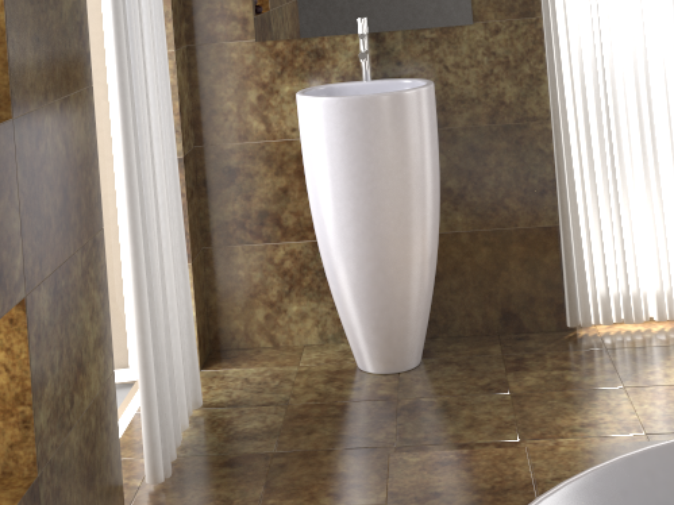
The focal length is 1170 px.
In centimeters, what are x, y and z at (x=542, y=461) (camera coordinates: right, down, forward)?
(48, 46, 303)

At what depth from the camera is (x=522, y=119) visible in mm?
4110

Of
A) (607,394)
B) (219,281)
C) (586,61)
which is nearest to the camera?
(607,394)

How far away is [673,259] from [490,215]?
621 millimetres

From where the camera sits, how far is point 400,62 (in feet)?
13.4

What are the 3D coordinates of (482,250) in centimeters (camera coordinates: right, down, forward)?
(50, -1, 423)

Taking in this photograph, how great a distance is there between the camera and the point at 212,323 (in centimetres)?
437

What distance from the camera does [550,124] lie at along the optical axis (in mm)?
4107

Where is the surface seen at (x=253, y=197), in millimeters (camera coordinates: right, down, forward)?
(-295, -188, 4248)

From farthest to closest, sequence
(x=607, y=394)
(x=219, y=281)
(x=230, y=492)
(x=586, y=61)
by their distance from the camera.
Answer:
(x=219, y=281) → (x=586, y=61) → (x=607, y=394) → (x=230, y=492)

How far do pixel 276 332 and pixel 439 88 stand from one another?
1031 mm

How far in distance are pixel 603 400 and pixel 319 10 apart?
1.52m

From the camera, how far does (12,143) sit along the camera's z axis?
2.40 m

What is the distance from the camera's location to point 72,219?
280 cm

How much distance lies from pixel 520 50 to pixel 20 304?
2162 mm

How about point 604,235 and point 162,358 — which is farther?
point 604,235

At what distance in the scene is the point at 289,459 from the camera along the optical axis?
347 centimetres

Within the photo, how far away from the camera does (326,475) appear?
11.0 ft

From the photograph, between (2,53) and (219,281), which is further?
(219,281)

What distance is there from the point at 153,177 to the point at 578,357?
154 cm

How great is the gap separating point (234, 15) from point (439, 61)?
74 centimetres

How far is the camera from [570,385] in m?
3.81

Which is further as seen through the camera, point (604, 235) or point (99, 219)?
point (604, 235)
